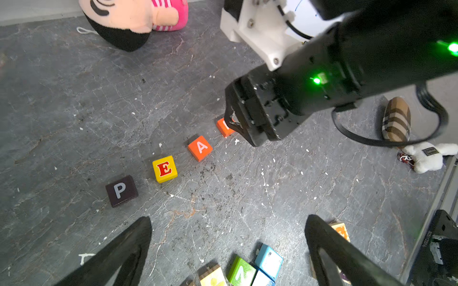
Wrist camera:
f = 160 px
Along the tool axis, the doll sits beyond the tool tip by 25.0 centimeters.
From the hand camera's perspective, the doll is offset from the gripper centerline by 13.0 centimeters up.
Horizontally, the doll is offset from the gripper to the left.
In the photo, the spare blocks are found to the right of the gripper.
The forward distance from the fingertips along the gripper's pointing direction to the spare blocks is 5.3 centimeters.
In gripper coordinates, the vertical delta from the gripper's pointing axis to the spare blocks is 16.3 centimeters down.
